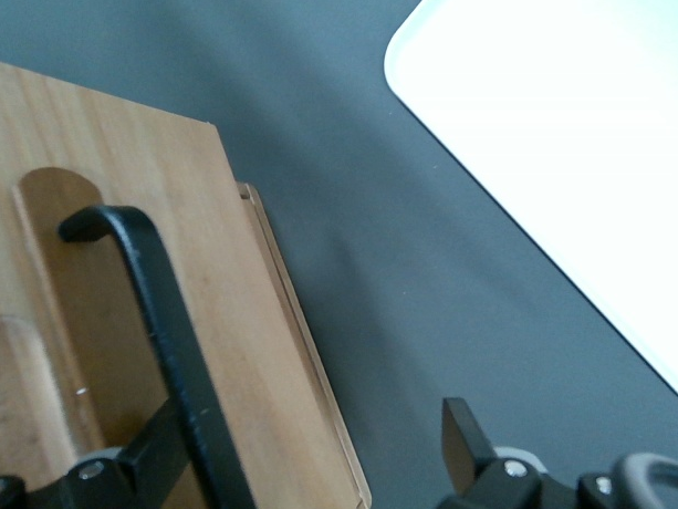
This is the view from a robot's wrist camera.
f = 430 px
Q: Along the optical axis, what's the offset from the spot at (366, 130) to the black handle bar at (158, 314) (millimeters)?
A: -267 millimetres
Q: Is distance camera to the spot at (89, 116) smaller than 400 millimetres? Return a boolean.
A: True
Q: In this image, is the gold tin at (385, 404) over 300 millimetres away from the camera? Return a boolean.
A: No gold tin in view
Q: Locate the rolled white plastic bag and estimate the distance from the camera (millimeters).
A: No rolled white plastic bag visible
